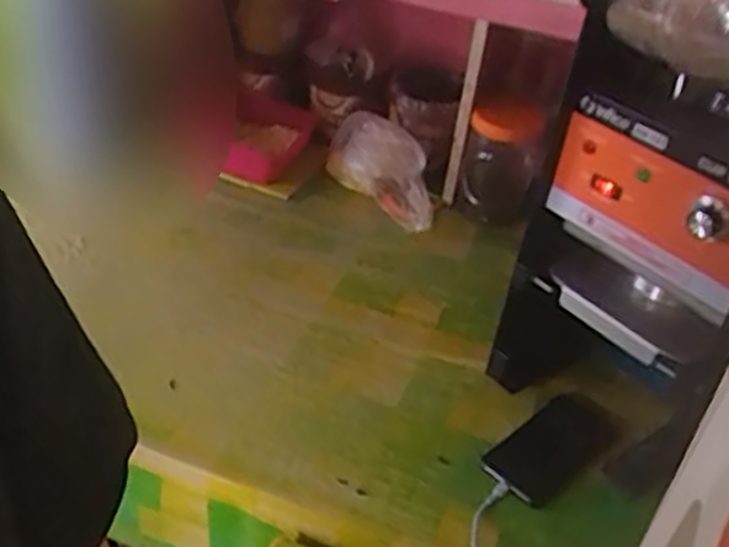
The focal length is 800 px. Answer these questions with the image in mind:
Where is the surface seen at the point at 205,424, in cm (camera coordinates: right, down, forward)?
(-16.3, 15.5, 81.6)

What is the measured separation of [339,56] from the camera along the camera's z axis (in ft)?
4.069

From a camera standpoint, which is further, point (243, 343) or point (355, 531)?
point (243, 343)

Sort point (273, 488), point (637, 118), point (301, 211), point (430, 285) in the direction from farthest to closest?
point (301, 211) → point (430, 285) → point (273, 488) → point (637, 118)

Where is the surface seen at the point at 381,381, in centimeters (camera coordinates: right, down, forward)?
(1.8, 12.0, 89.2)

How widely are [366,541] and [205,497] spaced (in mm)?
166

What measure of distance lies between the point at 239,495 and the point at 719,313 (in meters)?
0.461

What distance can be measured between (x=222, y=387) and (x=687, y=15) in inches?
22.13

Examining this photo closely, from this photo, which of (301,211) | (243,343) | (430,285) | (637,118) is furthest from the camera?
(301,211)

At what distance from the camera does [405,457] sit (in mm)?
800

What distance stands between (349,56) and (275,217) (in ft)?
0.924

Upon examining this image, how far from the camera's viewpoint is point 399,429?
2.718 feet

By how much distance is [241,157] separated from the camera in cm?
122.3

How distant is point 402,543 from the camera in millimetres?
723

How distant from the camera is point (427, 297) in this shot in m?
1.027

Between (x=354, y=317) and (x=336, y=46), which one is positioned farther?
(x=336, y=46)

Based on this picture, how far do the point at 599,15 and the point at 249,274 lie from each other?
546 mm

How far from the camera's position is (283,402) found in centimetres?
83.7

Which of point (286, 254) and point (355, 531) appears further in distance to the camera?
point (286, 254)

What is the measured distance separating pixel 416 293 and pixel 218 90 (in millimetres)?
543

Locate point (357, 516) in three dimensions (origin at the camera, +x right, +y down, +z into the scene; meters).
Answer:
(-0.006, 0.222, 0.731)

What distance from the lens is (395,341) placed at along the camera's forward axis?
37.33 inches

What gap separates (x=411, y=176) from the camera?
3.699ft
